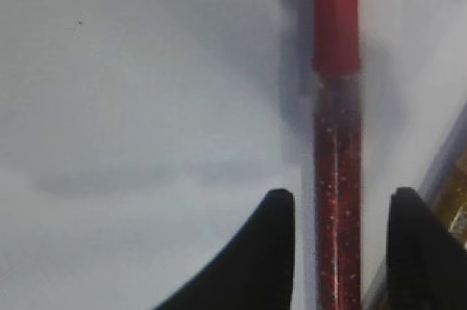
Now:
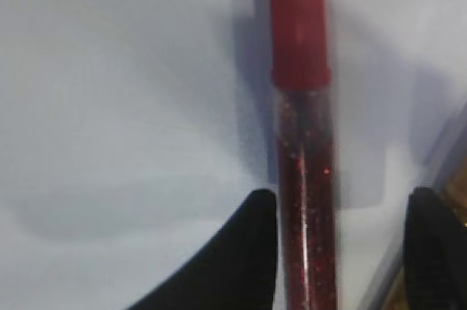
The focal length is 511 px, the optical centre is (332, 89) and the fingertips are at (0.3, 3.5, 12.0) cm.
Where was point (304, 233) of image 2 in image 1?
[336, 198]
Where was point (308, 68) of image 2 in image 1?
[343, 56]
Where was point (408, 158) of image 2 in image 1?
[424, 134]
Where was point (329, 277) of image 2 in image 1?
[356, 237]
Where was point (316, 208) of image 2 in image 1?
[347, 176]
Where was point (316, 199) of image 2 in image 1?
[347, 168]
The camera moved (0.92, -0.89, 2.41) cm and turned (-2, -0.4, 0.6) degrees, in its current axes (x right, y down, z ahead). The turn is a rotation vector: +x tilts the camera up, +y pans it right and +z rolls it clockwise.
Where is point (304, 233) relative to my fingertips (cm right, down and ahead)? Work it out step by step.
Same point in image 1: (336, 198)
Lens distortion: small
Without the rotation = (336, 198) rotated by (2, 0.4, -0.6) degrees = (341, 179)
Disparity in y = 179 − 233 = -54 px
Pixels from centre = 179 − 89 = 90 px
Depth = (focal length × move down − pixels from centre × move ahead) / disparity = (511 × (-0.89) − 90 × 2.41) / (-54) = (-454.79 − 216.9) / (-54) = -671.69 / (-54) = 12.4 cm
Right of the camera = (x − centre x) × depth / focal length = (304 − 332) × 12.4 / 511 = -0.7 cm
Down from the camera = (y − centre y) × depth / focal length = (233 − 89) × 12.4 / 511 = 3.5 cm
From the fingertips = (right, down, depth) − fingertips = (-0.7, 3.5, 12.4) − (0.3, 3.5, 12.0) = (-1.0, 0.0, 0.4) cm
Between the fingers? yes
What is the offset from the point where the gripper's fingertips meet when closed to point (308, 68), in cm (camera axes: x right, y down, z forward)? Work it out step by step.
Same point in image 1: (343, 56)
Lens distortion: small
Without the rotation = (343, 56) rotated by (2, 0.4, -0.6) degrees = (346, 38)
Disparity in x = 346 − 308 = 38 px
Pixels from centre = 346 − 332 = 14 px
Depth = (focal length × move right − pixels from centre × move ahead) / disparity = (511 × 0.92 − 14 × 2.41) / 38 = (470.12 − 33.74) / 38 = 436.38 / 38 = 11.5 cm
Right of the camera = (x − centre x) × depth / focal length = (308 − 332) × 11.5 / 511 = -0.5 cm
Down from the camera = (y − centre y) × depth / focal length = (68 − 89) × 11.5 / 511 = -0.5 cm
From the fingertips = (right, down, depth) − fingertips = (-0.5, -0.5, 11.5) − (0.3, 3.5, 12.0) = (-0.8, -4.0, -0.5) cm
Between the fingers? no
